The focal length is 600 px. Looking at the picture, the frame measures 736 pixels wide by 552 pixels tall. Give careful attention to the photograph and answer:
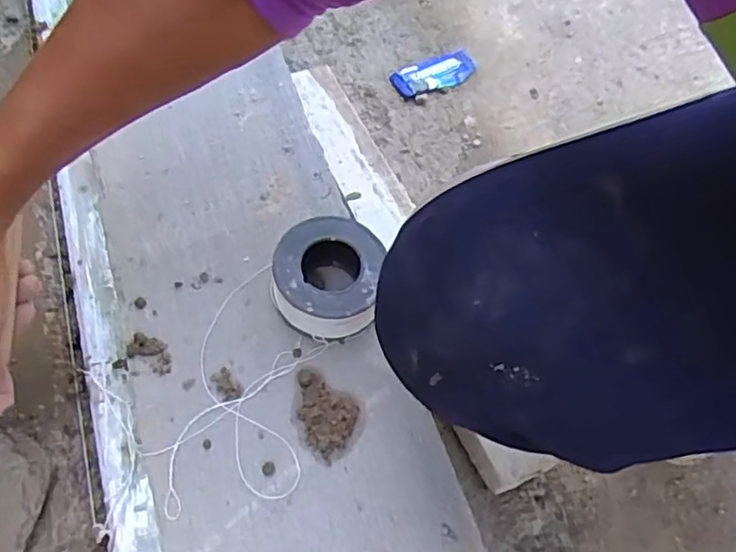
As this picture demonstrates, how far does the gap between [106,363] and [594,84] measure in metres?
0.630

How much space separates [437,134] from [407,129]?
34 mm

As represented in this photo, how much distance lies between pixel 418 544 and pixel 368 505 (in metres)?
0.040

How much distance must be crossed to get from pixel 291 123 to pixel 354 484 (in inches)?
12.59

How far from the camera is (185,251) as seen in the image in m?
0.474

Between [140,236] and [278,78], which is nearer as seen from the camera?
[140,236]

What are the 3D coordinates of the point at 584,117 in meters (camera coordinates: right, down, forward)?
(0.248, -0.183, 0.713)

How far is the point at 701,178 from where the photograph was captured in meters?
0.276

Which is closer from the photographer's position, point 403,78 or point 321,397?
point 321,397

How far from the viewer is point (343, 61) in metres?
0.721

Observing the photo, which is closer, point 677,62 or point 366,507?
point 366,507

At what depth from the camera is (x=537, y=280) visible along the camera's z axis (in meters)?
0.246

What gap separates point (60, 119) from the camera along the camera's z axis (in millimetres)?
322

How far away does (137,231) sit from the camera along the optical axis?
0.477m

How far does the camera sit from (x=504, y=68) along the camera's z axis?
743 millimetres

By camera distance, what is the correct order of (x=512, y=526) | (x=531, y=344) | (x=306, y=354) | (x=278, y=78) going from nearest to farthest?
(x=531, y=344), (x=306, y=354), (x=512, y=526), (x=278, y=78)

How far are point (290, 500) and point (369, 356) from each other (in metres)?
0.116

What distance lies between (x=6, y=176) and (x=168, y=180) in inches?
7.39

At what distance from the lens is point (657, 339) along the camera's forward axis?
25.6 centimetres

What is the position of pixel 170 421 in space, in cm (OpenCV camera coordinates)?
(-13.8, 10.1, 41.1)

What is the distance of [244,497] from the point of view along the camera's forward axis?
0.394 meters

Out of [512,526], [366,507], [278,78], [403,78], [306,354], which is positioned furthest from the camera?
[403,78]

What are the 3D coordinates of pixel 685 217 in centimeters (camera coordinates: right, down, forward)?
(13.6, -2.5, 26.9)
